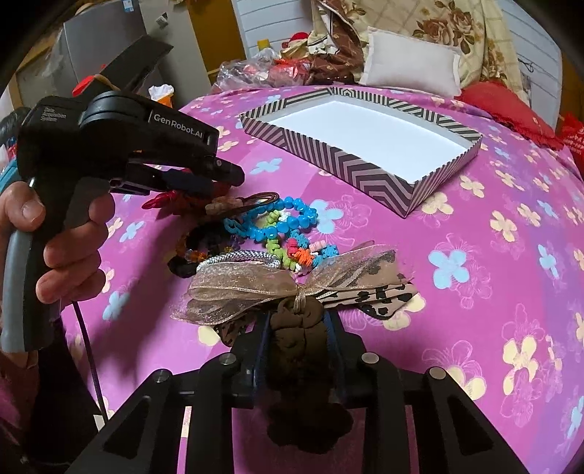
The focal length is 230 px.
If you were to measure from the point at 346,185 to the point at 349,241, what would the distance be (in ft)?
0.246

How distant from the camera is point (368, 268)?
4.70 inches

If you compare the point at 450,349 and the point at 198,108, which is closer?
the point at 450,349

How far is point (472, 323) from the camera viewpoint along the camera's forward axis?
11.2 centimetres

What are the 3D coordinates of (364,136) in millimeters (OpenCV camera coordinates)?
(100, -175, 275)

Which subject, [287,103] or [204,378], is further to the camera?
[287,103]

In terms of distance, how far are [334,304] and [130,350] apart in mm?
168

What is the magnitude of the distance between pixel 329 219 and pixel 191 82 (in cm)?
172.6

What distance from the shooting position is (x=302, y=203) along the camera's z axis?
0.191 metres

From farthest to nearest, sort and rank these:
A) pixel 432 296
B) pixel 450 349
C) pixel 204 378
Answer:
pixel 432 296, pixel 450 349, pixel 204 378

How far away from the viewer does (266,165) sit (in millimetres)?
262

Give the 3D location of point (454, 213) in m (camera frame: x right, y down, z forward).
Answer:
(0.152, -0.044, 0.171)

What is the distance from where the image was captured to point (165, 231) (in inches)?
8.69

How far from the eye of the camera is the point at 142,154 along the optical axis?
0.096m

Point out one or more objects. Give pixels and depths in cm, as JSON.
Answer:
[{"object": "brown scrunchie", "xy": [299, 328], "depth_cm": 10.8}, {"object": "striped tray", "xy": [365, 160], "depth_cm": 16.9}, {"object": "pink flowered cloth", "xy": [475, 292], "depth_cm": 12.4}]

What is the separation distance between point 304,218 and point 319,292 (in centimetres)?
6.7

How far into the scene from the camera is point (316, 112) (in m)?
0.364

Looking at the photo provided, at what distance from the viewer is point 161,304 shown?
0.536ft
